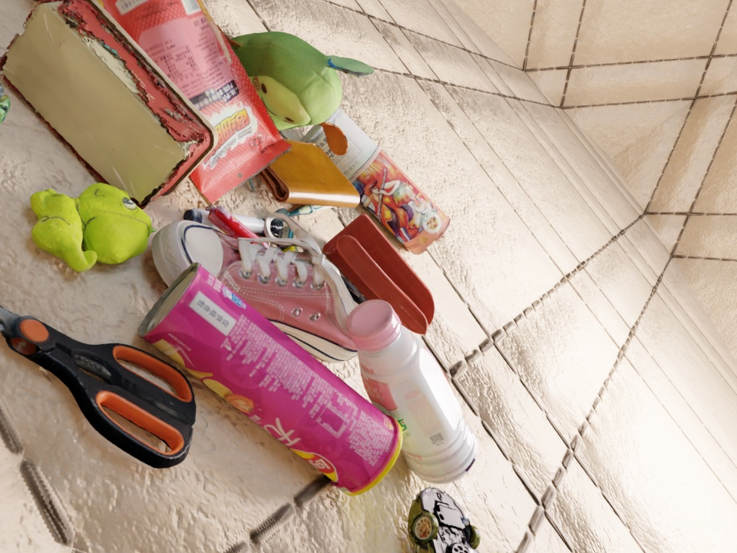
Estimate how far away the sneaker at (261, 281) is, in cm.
61.5
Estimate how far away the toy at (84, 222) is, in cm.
53.3
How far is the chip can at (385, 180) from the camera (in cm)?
91.8
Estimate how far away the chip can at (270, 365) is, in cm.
54.0
